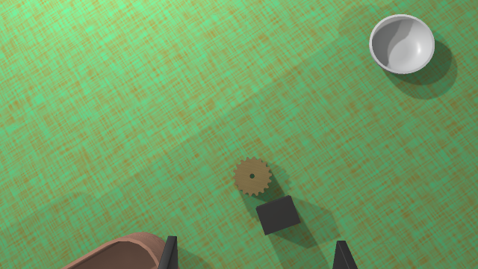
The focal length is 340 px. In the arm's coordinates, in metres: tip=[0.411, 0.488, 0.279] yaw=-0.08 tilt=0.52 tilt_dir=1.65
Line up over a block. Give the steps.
Block: at (278, 214)
Going straight down, the gripper lands at: (263, 214)
Error right in the image ≈ 0.017 m
Error up in the image ≈ -0.001 m
Image right, in the arm's axes = (cos(yaw), sin(yaw)) = (cos(-0.08), sin(-0.08)) = (0.997, -0.080)
Image up, in the arm's axes = (-sin(yaw), cos(yaw)) = (0.080, 0.997)
Move = error right × image right + error up × image up = 0.017 × (0.997, -0.080) + (-0.001) × (0.080, 0.997) = (0.017, -0.002) m
Goal = tip + move = (0.411, 0.488) + (0.017, -0.002) = (0.428, 0.486) m
Distance to move = √(0.017² + (-0.002)²) = 0.017 m
Already lined up (within 0.02 m)? 0.017 < 0.02, so yes
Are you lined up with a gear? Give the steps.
Gear: at (246, 175)
Going straight down, the gripper lands at: (263, 214)
Error right in the image ≈ -0.024 m
Error up in the image ≈ 0.044 m
Image right, in the arm's axes = (cos(yaw), sin(yaw)) = (cos(-0.08), sin(-0.08)) = (0.997, -0.080)
Image up, in the arm's axes = (-sin(yaw), cos(yaw)) = (0.080, 0.997)
Move = error right × image right + error up × image up = -0.024 × (0.997, -0.080) + 0.044 × (0.080, 0.997) = (-0.020, 0.046) m
Goal = tip + move = (0.411, 0.488) + (-0.020, 0.046) = (0.391, 0.534) m
Distance to move = √((-0.020)² + 0.046²) = 0.050 m
Lined up (within 0.02 m)? 0.050 ≥ 0.02, so no
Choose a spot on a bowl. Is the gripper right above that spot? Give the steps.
Bowl: at (401, 44)
Going straight down, the gripper lands at: (263, 214)
Error right in the image ≈ 0.179 m
Error up in the image ≈ 0.224 m
Image right, in the arm's axes = (cos(yaw), sin(yaw)) = (cos(-0.08), sin(-0.08)) = (0.997, -0.080)
Image up, in the arm's axes = (-sin(yaw), cos(yaw)) = (0.080, 0.997)
Move = error right × image right + error up × image up = 0.179 × (0.997, -0.080) + 0.224 × (0.080, 0.997) = (0.196, 0.209) m
Goal = tip + move = (0.411, 0.488) + (0.196, 0.209) = (0.607, 0.697) m
Distance to move = √(0.196² + 0.209²) = 0.287 m
Lined up (within 0.02 m)? 0.287 ≥ 0.02, so no
